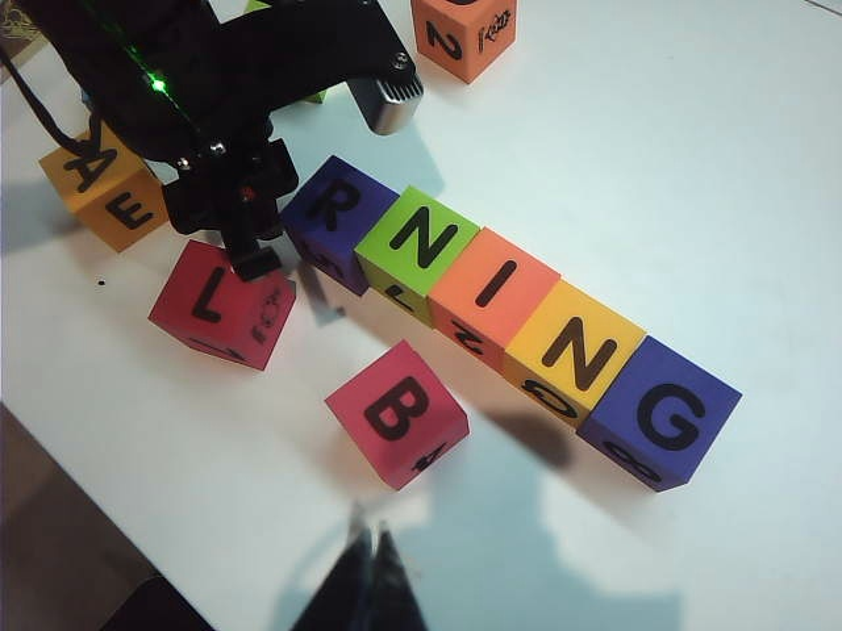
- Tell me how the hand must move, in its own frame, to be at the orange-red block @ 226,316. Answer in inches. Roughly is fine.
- left by 4in, down by 3in, forward by 8in
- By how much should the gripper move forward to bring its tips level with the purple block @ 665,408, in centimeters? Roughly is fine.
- 16cm
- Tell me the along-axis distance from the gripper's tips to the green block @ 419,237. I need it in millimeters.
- 236mm
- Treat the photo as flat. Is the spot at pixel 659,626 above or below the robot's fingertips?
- below
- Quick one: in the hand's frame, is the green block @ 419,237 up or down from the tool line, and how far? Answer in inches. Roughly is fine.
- down by 2in
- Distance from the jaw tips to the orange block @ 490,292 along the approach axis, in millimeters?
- 208mm
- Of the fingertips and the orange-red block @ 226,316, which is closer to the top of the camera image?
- the orange-red block @ 226,316
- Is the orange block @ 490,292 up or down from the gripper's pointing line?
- down
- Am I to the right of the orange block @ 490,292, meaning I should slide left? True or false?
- false
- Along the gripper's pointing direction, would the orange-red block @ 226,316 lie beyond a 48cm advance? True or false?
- false
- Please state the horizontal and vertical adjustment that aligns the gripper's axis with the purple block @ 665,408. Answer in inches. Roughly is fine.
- right by 5in, down by 4in
